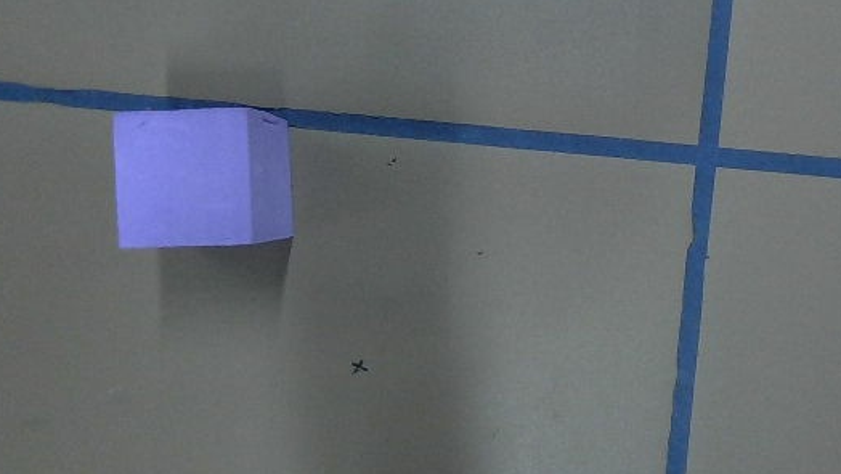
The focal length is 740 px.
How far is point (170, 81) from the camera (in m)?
0.385
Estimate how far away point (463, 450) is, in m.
0.384
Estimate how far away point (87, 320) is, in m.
0.388
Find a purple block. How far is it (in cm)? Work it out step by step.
Pixel: (204, 174)
Opposite edges: (115, 181), (289, 173)
Span in the image = √((289 - 115)² + (181 - 173)²) = 174 px
Actual span ≈ 7.7 cm
Depth = focal length · actual span / span in the image = 740 · 7.7 / 174 = 32.7 cm
